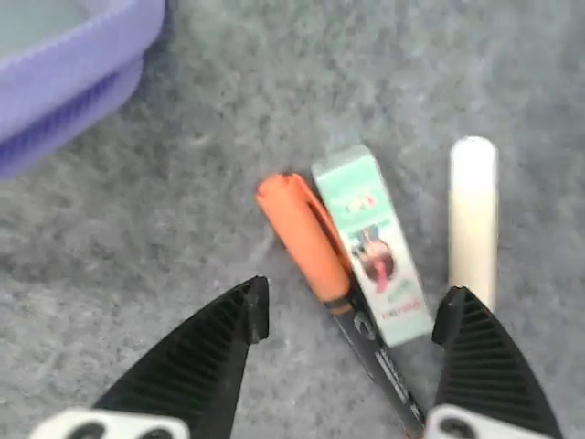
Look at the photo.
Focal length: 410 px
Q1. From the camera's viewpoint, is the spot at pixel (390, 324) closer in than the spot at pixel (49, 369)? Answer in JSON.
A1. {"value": true}

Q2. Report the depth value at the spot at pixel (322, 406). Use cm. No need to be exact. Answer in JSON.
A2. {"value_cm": 16}

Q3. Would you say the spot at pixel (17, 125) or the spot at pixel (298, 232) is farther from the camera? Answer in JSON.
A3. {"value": "spot at pixel (298, 232)"}

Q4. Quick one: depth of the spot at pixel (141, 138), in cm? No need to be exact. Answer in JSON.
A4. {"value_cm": 12}

